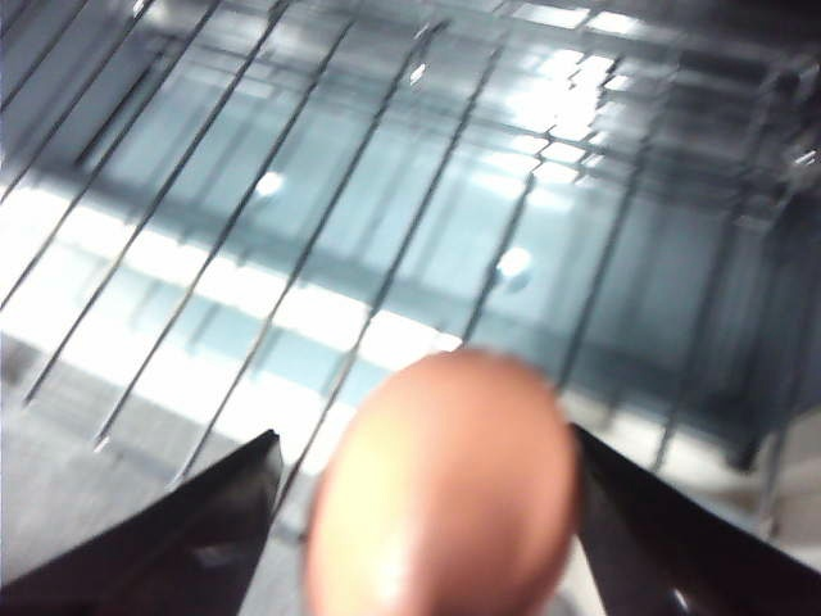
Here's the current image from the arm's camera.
Laterally, the egg seen at x=445, y=510 lies away from the gripper tips by 0.3 cm right.
